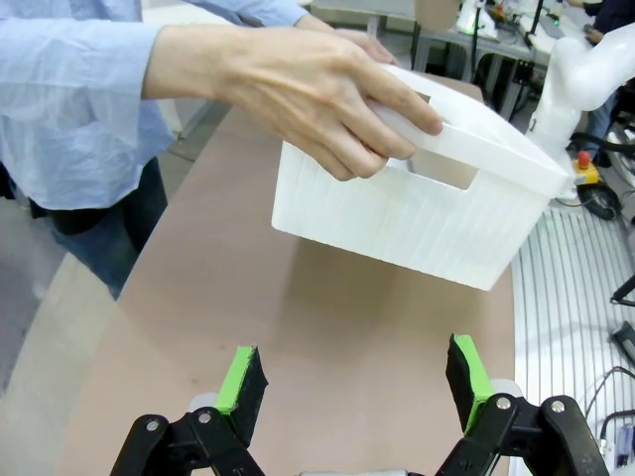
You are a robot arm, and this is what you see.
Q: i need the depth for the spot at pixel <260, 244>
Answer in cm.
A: The spot at pixel <260, 244> lies at roughly 56.3 centimeters from the camera.
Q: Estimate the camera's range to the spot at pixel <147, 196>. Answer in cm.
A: The spot at pixel <147, 196> is at a depth of 80.0 centimeters.
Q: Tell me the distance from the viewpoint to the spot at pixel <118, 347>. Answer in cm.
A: The distance between the lens and the spot at pixel <118, 347> is 45.6 centimeters.
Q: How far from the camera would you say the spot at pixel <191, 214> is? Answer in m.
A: The distance between the lens and the spot at pixel <191, 214> is 0.599 meters.
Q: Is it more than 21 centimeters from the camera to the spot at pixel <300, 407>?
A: yes
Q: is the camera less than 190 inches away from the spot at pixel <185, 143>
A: yes
